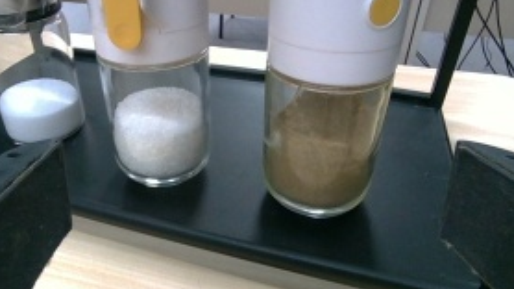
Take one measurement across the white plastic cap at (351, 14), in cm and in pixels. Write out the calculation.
Real size ≈ 5.3 cm
Endpoints: (271, 9), (404, 18)
Size in the image = √((404 − 271)² + (18 − 9)²) = 133 px
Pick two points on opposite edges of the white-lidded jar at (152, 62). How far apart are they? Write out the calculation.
Real size ≈ 5.3 cm
Endpoints: (100, 67), (205, 58)
Size in the image = √((205 − 100)² + (67 − 58)²) = 105 px
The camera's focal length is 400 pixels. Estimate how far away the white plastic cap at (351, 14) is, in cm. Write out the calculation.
Depth = focal length × real size / size in the image = 400 × 5.3 / 133 = 15.9 cm
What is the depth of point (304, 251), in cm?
19.7
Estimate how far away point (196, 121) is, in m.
0.221
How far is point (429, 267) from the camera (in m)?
0.188
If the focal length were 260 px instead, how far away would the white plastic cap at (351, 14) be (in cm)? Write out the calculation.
Depth = focal length × real size / size in the image = 260 × 5.3 / 133 = 10.4 cm
